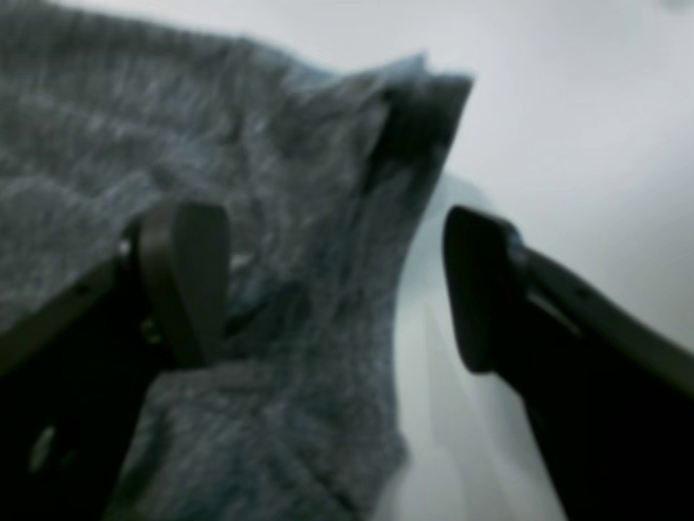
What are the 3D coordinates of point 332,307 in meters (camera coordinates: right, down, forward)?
(-0.004, 0.014, 0.122)

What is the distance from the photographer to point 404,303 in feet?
0.461

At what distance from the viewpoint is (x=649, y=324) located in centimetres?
17.2

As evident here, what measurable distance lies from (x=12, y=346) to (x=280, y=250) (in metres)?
0.067

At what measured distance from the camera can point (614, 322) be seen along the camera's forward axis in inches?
2.47

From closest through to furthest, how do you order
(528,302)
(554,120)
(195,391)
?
(528,302) → (195,391) → (554,120)

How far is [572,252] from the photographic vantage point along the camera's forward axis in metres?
0.165

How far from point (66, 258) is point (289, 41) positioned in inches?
4.11

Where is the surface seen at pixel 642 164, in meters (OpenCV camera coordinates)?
(0.126, -0.041, 0.172)

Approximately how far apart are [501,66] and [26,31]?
0.162 metres

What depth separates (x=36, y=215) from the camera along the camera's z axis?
11.0cm

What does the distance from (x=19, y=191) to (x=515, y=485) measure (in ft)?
0.659

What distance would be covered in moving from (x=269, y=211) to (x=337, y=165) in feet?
0.080

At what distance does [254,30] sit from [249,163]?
0.058 metres

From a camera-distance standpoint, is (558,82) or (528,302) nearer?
(528,302)

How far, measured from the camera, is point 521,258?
76 mm

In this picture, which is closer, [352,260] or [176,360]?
[176,360]

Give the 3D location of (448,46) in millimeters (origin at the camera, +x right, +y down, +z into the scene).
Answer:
(39, -83, 156)

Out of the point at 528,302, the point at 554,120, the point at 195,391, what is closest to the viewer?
the point at 528,302

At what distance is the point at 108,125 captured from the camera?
11.6cm

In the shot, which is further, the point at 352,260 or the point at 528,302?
the point at 352,260

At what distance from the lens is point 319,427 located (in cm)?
11.8

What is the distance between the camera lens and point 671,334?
6.87 inches
